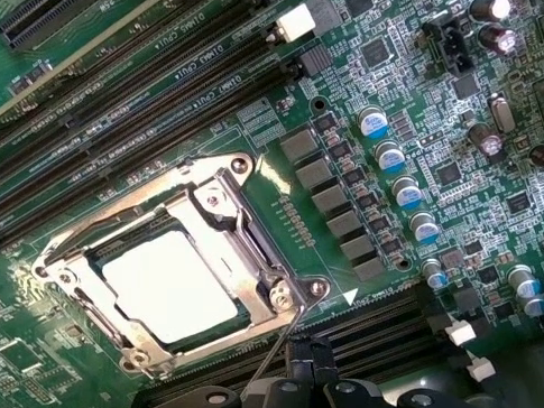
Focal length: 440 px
1. How far does the cpu @ column 172, row 287 lie from the point of view of this shot? Reply in plain English.
Around 161 mm.
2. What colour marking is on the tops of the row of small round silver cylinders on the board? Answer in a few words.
a blue patch
3. I'd like to know how much farther the green motherboard @ column 454, row 183 is than point column 269, row 39 from where the camera is. Reply in plain English.
The green motherboard @ column 454, row 183 is 22 mm farther back.
4. Depth estimate for the socket @ column 85, row 272, please. Reply in plain English.
It's roughly 162 mm from the lens.
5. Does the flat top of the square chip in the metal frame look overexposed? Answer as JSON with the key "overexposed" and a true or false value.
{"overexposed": true}
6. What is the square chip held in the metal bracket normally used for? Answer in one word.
Computing
